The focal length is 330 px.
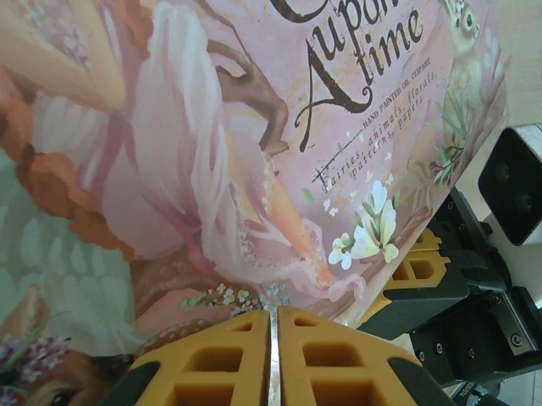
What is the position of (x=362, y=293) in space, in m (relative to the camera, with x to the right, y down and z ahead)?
(0.035, 0.034, 0.122)

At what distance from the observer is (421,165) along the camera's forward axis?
5.46 inches

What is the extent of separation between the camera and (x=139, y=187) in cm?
7.3

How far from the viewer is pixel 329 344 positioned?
71mm

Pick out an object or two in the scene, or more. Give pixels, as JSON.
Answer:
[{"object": "key", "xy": [273, 355]}]

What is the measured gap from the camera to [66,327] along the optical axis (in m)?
0.067

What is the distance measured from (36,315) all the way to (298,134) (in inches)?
3.04

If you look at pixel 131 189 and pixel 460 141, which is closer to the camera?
pixel 131 189

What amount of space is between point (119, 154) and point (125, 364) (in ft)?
0.155

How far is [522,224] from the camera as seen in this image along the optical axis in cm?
14.0

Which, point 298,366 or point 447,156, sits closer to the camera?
point 298,366

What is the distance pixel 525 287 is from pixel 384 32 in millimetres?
135

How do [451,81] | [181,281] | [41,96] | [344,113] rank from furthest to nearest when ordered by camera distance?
1. [451,81]
2. [344,113]
3. [181,281]
4. [41,96]

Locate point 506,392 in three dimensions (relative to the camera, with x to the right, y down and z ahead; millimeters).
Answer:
(440, 352, 602)

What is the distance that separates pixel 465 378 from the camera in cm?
16.3

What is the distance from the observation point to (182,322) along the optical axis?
8.1 centimetres

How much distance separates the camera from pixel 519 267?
0.156m
